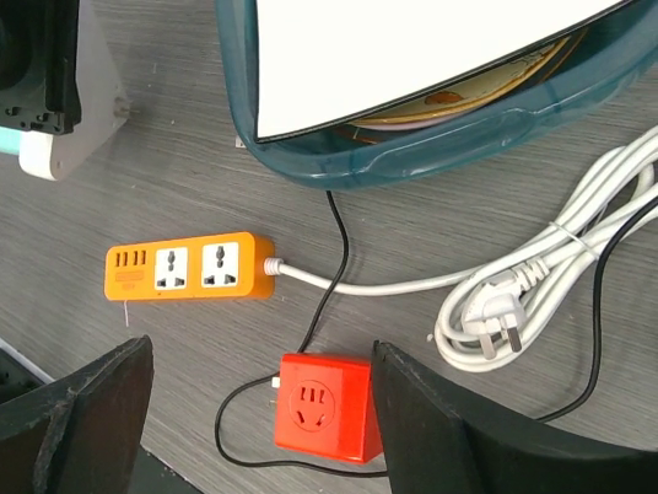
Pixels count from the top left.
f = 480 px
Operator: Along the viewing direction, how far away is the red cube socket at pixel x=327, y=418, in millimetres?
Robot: 287mm
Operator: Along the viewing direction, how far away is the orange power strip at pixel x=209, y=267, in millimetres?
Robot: 378mm
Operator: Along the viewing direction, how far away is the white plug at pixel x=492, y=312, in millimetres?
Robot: 269mm
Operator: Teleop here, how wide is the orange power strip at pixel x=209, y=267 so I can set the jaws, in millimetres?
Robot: 48mm
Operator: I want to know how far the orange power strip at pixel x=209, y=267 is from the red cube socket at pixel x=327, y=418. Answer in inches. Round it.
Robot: 6in
